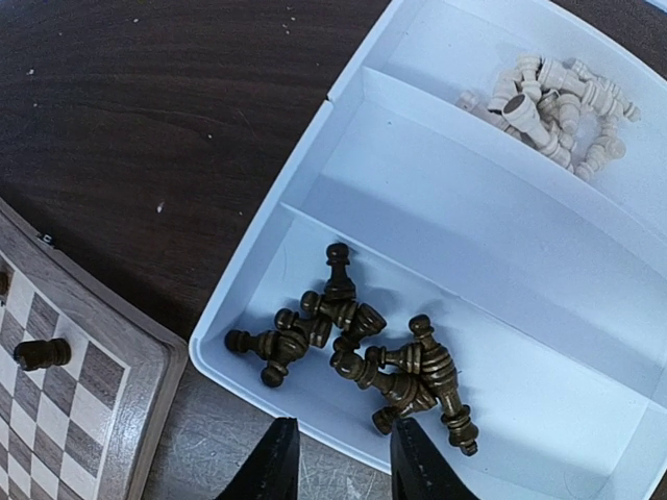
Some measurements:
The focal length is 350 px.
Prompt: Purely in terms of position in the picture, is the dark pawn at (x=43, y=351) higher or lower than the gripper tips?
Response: Higher.

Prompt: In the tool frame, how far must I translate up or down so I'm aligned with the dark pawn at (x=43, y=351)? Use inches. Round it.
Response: Down: 1in.

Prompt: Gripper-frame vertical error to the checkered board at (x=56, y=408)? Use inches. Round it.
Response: Down: 3in.

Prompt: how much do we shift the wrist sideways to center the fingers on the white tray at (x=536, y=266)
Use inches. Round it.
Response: Right: 4in.

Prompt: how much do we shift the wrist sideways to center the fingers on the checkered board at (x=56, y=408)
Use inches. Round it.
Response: Left: 7in.

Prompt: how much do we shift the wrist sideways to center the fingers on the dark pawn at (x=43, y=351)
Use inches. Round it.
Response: Left: 7in.

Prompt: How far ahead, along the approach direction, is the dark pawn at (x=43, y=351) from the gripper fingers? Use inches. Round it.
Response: Around 2in.

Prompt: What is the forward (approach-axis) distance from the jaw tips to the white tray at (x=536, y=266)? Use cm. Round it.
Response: Around 9cm.

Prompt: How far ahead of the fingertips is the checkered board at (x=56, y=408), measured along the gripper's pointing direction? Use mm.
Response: Around 42mm.

